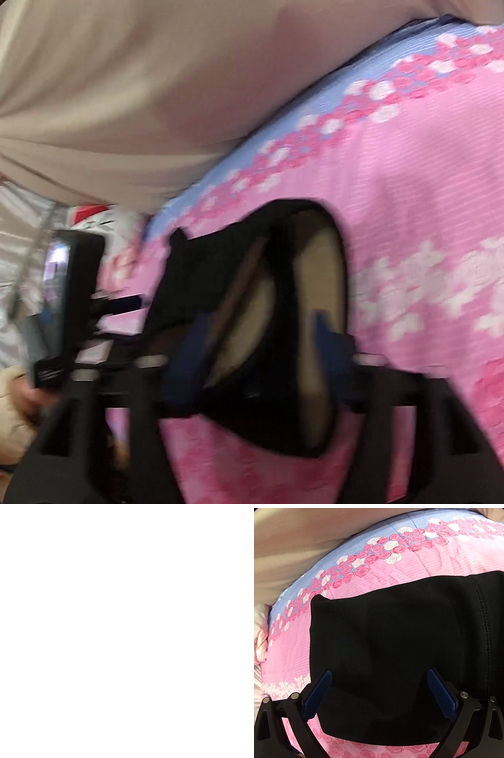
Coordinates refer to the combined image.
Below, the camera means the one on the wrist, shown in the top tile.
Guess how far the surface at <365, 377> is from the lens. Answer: 6.8 cm
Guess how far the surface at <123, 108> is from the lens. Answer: 33.7 cm
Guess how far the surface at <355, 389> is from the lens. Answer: 6.4 cm
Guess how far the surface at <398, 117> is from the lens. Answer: 21.6 cm
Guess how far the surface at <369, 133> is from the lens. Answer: 24.6 cm
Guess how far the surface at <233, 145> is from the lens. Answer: 49.6 cm
